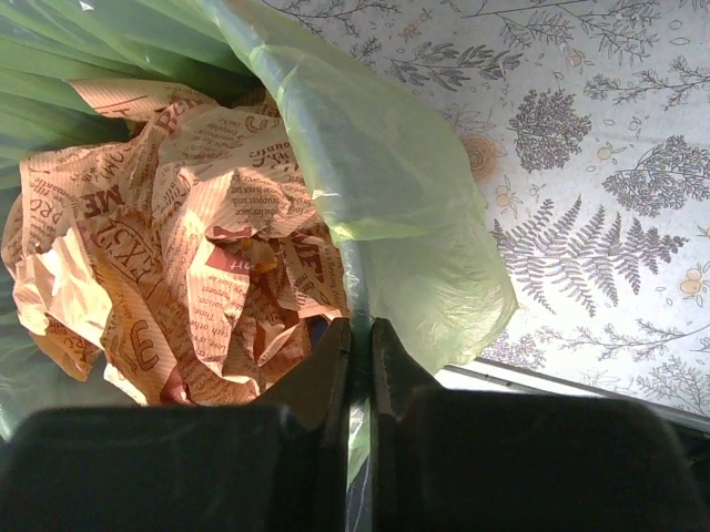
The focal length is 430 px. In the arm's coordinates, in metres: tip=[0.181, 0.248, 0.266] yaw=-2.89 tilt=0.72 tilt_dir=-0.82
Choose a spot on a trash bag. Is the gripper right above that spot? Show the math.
Trash bag: at (388, 177)
Where the gripper would land: (473, 222)
Gap right in the picture ≈ 0.005 m, after correcting for the viewing angle (in raw pixels, the point is left of the landing spot)
Gap up in the picture ≈ 0.049 m
Picture right, in the arm's axes = (cos(yaw), sin(yaw)) = (cos(-2.89), sin(-2.89)) = (-0.969, -0.249)
Picture up, in the arm's axes = (-sin(yaw), cos(yaw)) = (0.249, -0.969)
Move = gap right * picture right + gap up * picture up = 0.005 * (-0.969, -0.249) + 0.049 * (0.249, -0.969) = (0.007, -0.049) m
New position = tip + move = (0.181, 0.248) + (0.007, -0.049) = (0.188, 0.199) m
Length of the move = sqrt(0.007^2 + (-0.049)^2) = 0.049 m
Lined up (within 0.02 m)? 0.049 >= 0.02, so no
